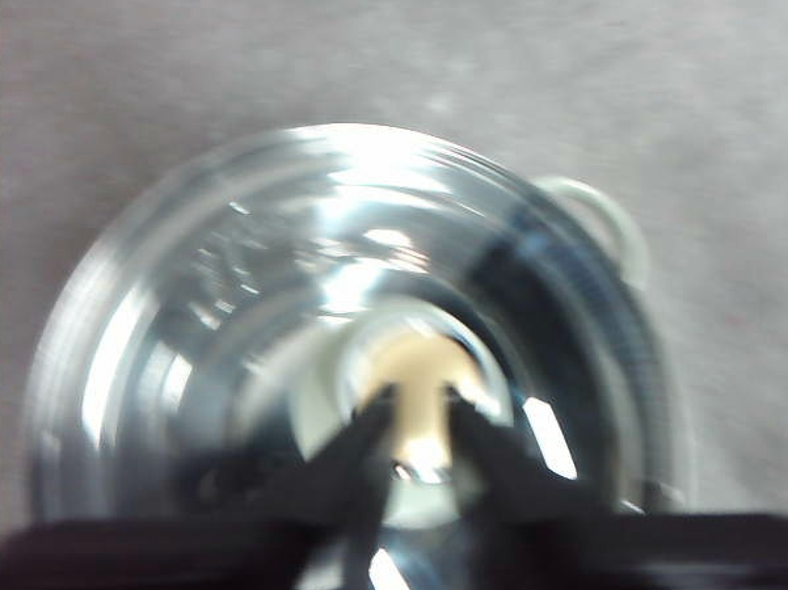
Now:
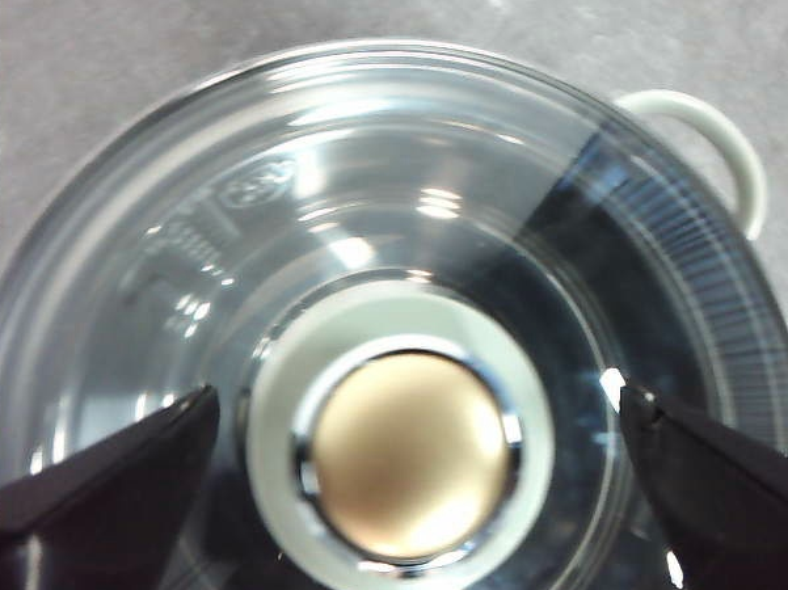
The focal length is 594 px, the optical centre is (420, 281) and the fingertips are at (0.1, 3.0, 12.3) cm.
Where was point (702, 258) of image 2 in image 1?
[597, 301]
